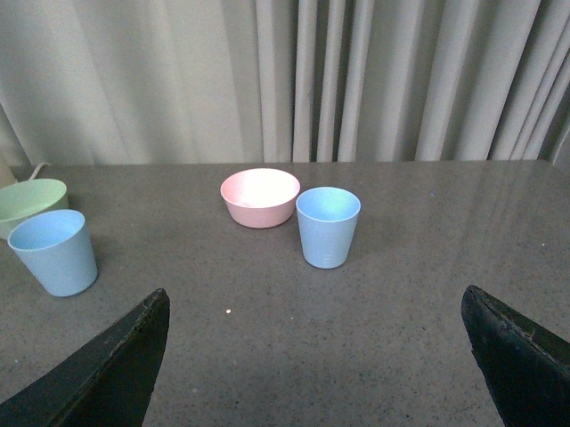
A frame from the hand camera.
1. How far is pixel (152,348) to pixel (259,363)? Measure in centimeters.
27.3 centimeters.
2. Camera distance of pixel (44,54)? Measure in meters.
0.607 meters.
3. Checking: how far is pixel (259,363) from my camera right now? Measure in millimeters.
339 millimeters.
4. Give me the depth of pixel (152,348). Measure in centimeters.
8.7 centimeters.
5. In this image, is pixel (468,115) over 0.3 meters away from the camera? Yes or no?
Yes.
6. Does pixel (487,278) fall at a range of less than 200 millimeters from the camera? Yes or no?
No.
